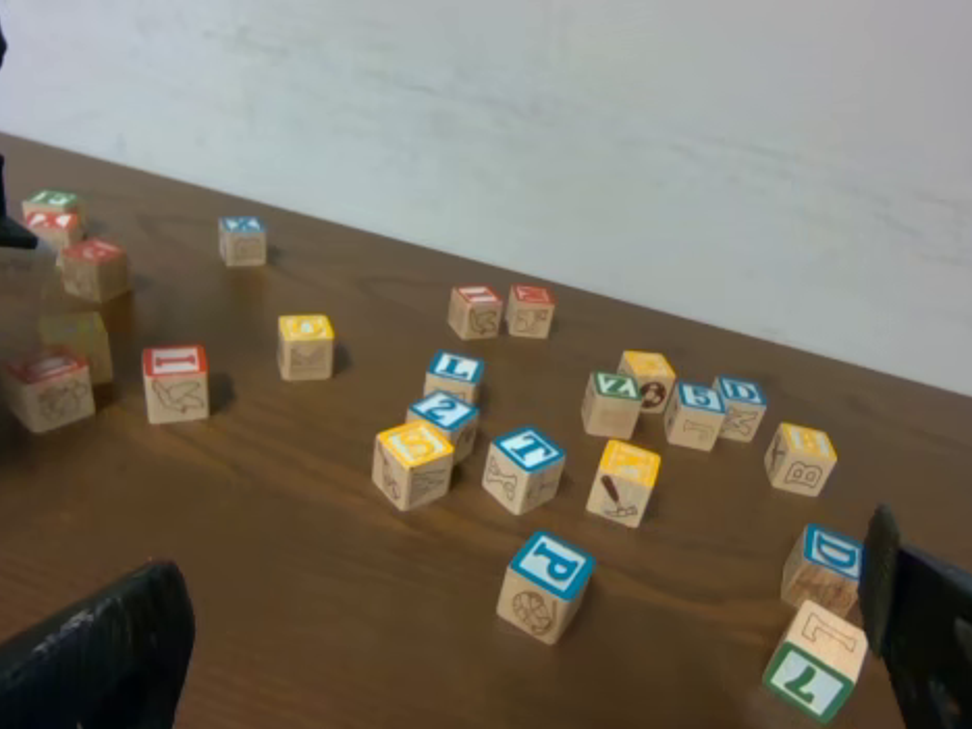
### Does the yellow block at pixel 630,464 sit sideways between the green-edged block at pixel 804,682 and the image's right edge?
no

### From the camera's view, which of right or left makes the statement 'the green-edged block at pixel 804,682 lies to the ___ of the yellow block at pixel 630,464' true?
right

